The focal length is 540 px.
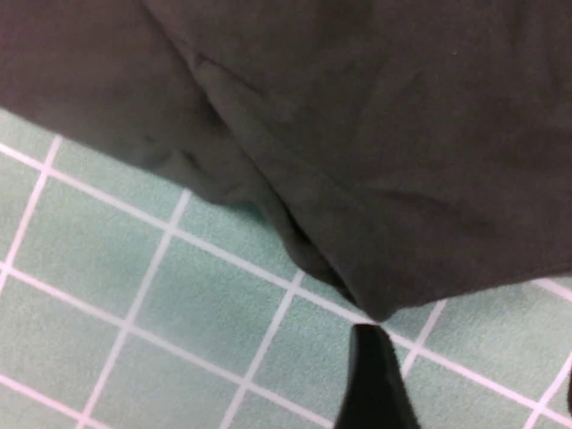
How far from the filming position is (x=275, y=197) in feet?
0.582

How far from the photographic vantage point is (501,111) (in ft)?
0.581

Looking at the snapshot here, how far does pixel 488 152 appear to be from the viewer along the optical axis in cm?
17.7

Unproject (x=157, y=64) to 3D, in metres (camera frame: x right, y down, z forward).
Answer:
(-0.043, -0.049, 0.180)

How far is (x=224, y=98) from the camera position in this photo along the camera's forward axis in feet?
0.571

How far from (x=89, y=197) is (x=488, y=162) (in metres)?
0.136

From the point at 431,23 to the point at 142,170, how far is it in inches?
4.24

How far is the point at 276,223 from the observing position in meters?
0.176

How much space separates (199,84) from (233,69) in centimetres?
1.3

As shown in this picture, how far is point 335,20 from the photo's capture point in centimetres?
17.6

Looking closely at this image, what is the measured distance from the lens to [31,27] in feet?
0.599

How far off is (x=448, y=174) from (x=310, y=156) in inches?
1.78

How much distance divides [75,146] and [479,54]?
138 mm

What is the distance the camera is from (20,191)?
0.191 metres

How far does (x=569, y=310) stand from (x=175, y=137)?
0.476ft

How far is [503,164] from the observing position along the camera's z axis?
0.177 meters

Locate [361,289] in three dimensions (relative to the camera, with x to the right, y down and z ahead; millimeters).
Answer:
(24, 24, 169)

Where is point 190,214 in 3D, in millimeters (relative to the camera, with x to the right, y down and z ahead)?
(-33, 0, 189)
